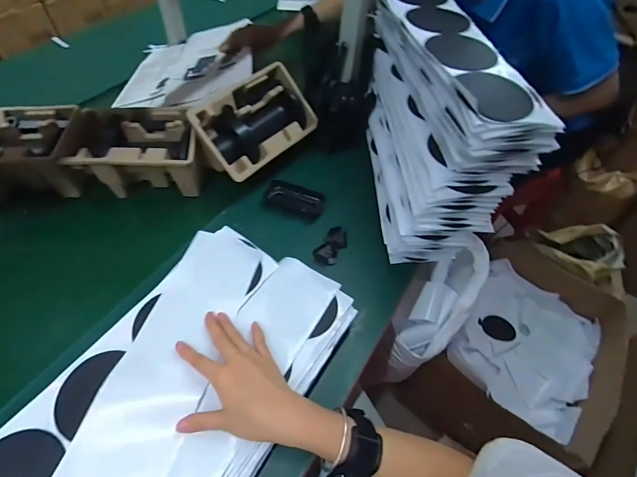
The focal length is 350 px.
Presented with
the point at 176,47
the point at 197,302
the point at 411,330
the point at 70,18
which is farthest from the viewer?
the point at 70,18

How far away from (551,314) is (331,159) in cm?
89.8

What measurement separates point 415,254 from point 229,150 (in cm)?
37.9

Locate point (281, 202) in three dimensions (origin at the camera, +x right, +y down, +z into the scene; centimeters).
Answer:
(-7.1, -6.8, 64.6)

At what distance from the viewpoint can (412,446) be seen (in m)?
0.388

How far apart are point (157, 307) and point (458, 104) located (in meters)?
0.447

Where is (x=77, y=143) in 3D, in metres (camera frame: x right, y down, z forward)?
(-0.417, -0.164, 0.589)

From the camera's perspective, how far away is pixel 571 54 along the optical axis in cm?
64.8

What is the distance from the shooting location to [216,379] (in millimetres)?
377

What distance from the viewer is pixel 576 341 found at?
107.5 cm

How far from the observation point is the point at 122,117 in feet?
2.044

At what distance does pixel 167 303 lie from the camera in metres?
0.455

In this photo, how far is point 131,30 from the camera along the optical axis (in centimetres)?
100.9

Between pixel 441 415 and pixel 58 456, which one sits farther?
pixel 441 415

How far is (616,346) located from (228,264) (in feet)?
3.521

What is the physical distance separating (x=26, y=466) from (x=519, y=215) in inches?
61.59

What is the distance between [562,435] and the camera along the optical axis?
96.8 cm

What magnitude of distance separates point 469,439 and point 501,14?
1016 millimetres

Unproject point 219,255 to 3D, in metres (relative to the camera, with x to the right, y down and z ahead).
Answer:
(-0.146, 0.024, 0.508)

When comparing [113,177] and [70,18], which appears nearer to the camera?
[113,177]

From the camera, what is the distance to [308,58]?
922mm

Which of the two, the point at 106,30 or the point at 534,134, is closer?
the point at 534,134

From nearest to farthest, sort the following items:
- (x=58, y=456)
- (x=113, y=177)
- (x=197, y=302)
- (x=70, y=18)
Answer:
(x=58, y=456) < (x=197, y=302) < (x=113, y=177) < (x=70, y=18)
